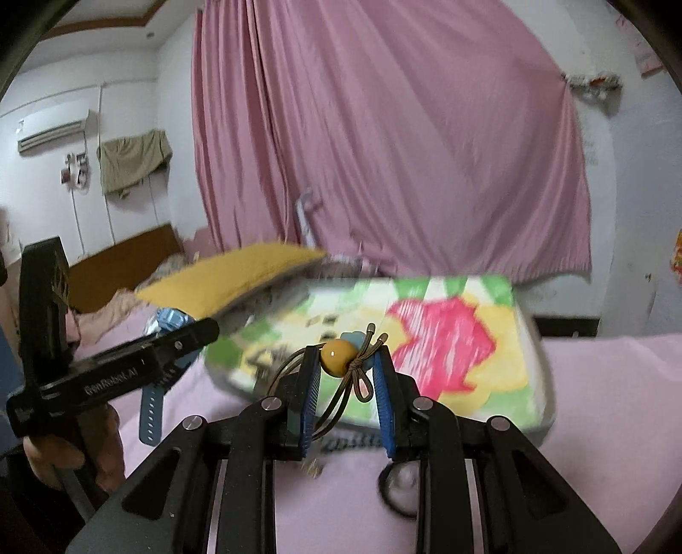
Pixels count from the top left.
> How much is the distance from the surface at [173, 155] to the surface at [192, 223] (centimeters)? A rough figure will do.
73
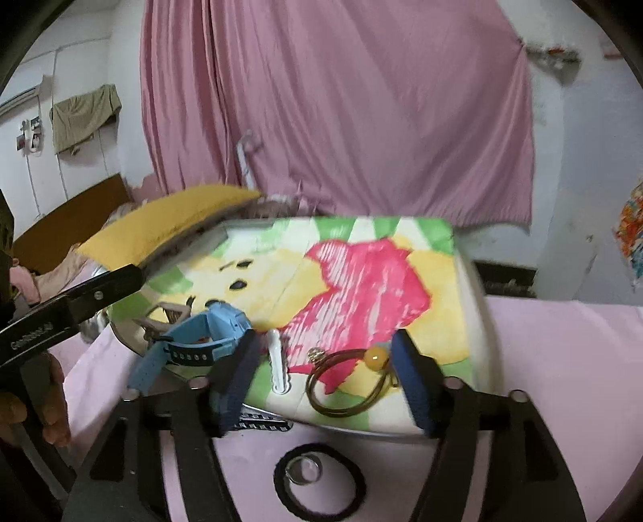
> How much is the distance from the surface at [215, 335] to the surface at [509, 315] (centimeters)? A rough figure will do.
27
